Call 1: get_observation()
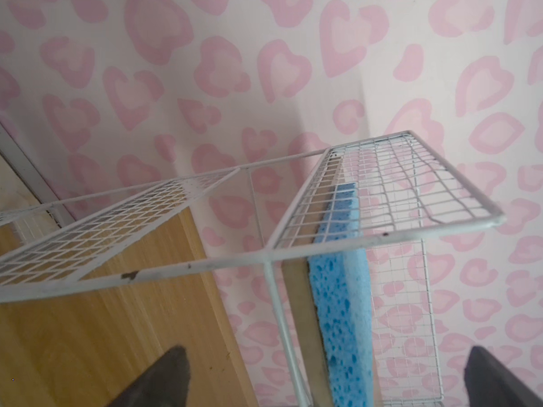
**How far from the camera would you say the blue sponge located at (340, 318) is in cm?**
11.1

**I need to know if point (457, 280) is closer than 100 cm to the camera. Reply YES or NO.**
YES

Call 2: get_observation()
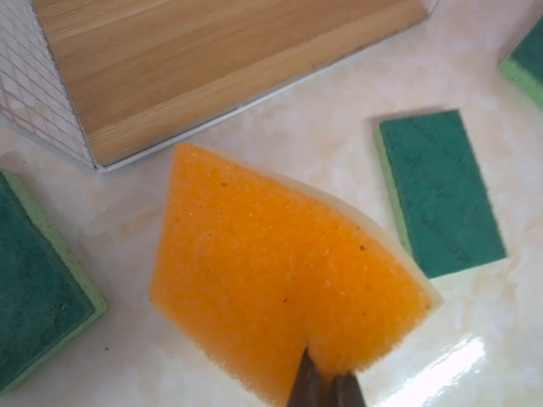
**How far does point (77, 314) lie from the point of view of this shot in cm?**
20.2

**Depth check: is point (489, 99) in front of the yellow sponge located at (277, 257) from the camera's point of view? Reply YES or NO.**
NO

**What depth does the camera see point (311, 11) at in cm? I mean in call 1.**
30.0

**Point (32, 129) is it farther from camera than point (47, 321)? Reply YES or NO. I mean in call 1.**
YES

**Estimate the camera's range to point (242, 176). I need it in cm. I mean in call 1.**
42.5

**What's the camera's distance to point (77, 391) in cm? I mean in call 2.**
21.5

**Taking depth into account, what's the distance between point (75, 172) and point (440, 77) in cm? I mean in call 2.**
30.1

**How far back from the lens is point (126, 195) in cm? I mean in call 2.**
23.8

